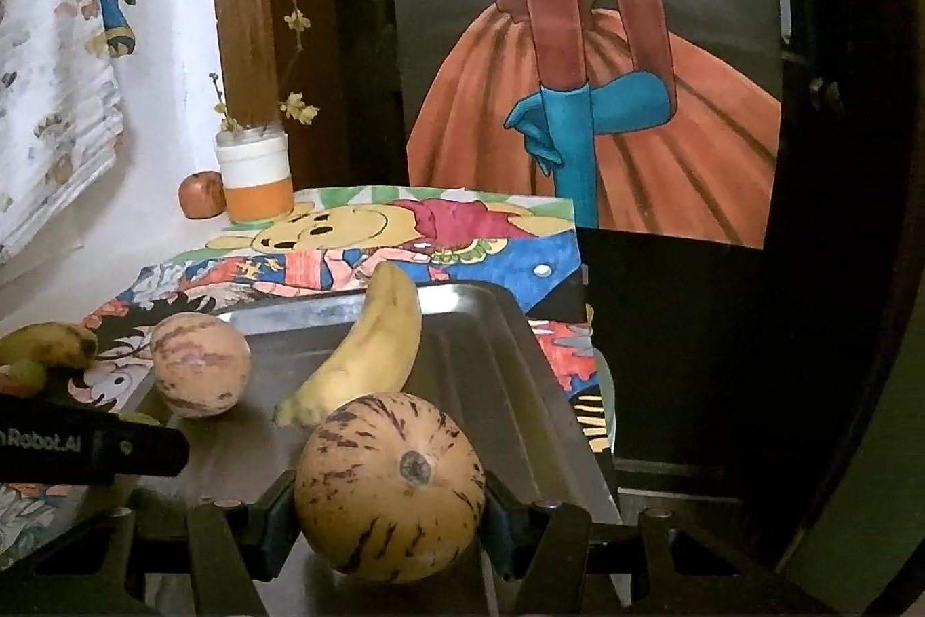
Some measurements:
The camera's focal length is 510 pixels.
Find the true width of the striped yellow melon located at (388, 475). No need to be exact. 5 cm, roughly.
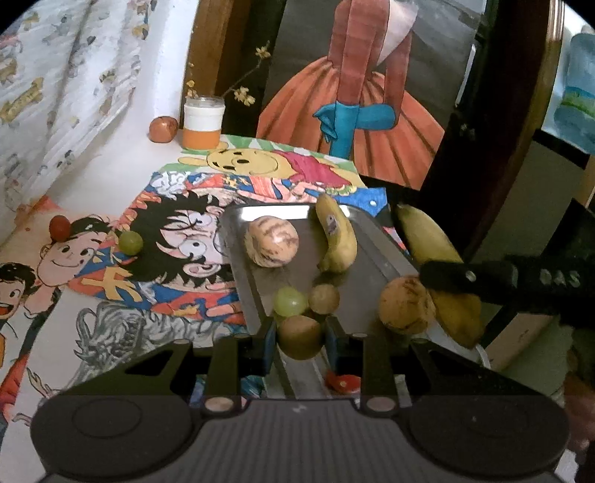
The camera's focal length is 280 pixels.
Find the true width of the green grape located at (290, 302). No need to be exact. 3 cm, roughly.
